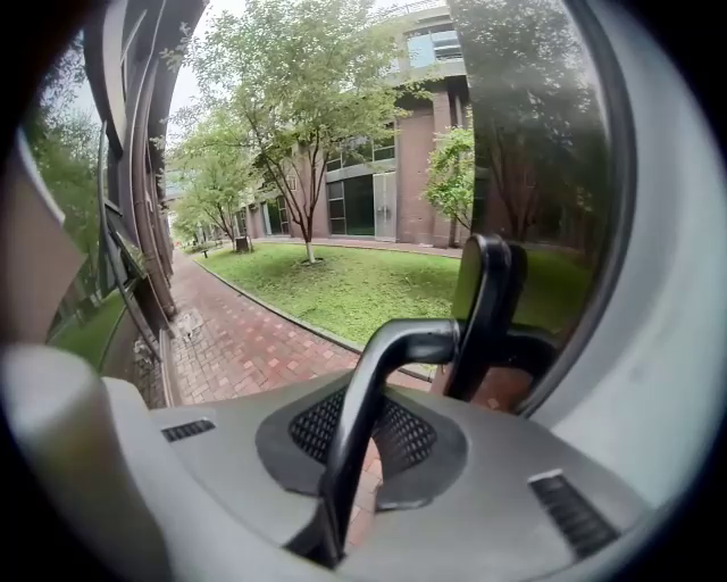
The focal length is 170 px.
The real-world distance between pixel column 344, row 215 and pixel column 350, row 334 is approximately 657 cm.
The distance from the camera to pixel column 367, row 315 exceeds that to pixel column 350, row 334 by 31 cm.
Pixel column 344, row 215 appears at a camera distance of 715 cm.
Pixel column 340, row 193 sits 684 cm from the camera.
